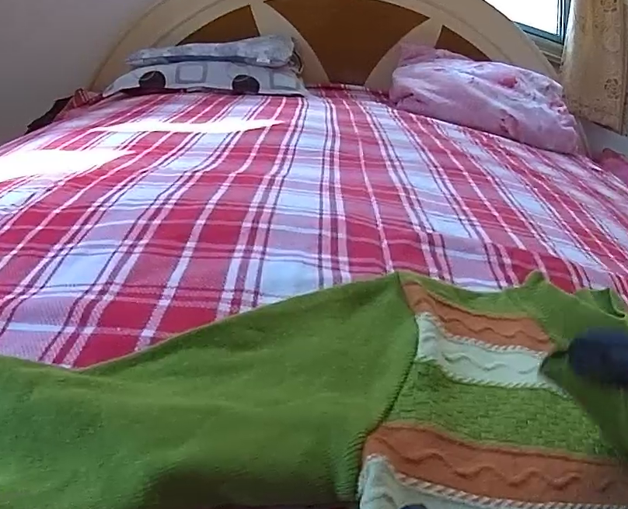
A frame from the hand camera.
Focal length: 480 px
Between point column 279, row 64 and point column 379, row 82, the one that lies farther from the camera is point column 379, row 82.
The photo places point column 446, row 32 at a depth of 155 cm.
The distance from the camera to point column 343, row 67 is 164 cm.
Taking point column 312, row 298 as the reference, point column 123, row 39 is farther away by 129 cm.
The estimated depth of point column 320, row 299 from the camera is 31 cm.
